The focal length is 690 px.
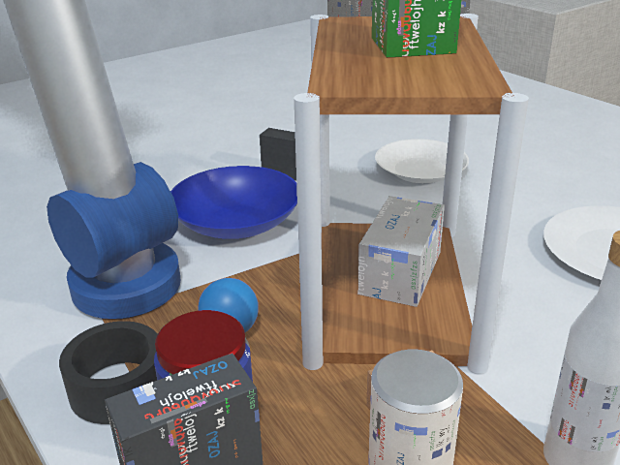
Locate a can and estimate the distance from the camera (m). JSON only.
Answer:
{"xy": [414, 409], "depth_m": 0.534}

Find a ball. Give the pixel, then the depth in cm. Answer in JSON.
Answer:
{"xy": [231, 300], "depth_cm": 74.0}

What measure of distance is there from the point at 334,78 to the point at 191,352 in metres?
0.272

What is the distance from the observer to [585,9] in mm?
1898

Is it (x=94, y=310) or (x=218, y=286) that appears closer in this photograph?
(x=218, y=286)

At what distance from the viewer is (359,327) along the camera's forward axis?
0.765 metres

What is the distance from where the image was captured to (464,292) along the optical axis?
847 millimetres

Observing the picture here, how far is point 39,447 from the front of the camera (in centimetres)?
65.2

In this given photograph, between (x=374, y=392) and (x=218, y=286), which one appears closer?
(x=374, y=392)

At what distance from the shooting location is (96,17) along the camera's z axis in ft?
5.307

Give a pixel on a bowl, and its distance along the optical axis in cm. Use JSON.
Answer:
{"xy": [234, 201], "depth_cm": 104.7}

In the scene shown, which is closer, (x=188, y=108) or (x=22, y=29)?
(x=22, y=29)

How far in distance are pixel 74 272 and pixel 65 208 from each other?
0.349ft

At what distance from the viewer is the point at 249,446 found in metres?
0.465

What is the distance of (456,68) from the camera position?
0.644 metres

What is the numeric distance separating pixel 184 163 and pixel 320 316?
1.858 feet

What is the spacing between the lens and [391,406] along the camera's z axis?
541 millimetres

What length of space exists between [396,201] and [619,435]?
38.3 centimetres

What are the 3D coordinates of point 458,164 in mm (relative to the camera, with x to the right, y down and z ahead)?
(193, -88, 895)

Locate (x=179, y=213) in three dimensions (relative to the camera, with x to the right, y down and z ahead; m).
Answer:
(-0.184, -0.027, 0.979)
